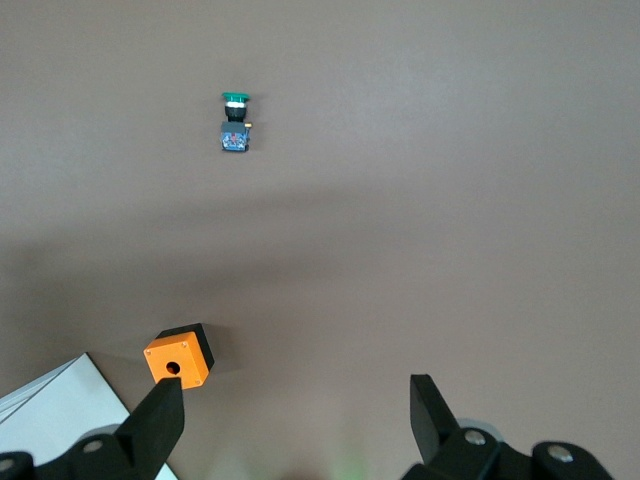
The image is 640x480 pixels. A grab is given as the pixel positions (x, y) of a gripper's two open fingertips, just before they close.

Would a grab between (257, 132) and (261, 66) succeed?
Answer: No

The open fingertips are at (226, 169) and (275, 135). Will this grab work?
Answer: No

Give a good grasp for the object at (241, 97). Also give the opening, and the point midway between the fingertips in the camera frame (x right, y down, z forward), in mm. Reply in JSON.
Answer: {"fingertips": [[219, 120], [259, 125]], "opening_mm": 58, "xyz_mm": [-119, -170, 553]}

